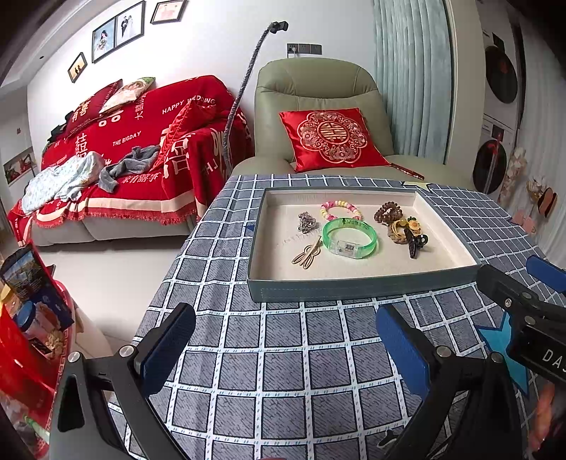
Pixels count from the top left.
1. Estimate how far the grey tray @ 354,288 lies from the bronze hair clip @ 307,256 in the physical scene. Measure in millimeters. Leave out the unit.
80
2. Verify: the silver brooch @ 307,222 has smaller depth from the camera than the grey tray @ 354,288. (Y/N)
N.
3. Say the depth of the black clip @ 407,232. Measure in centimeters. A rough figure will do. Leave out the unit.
27
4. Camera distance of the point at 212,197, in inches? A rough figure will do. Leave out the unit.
33
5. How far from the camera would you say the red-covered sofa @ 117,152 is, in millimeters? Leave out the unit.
1203
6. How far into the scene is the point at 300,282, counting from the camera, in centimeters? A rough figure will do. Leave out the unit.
20
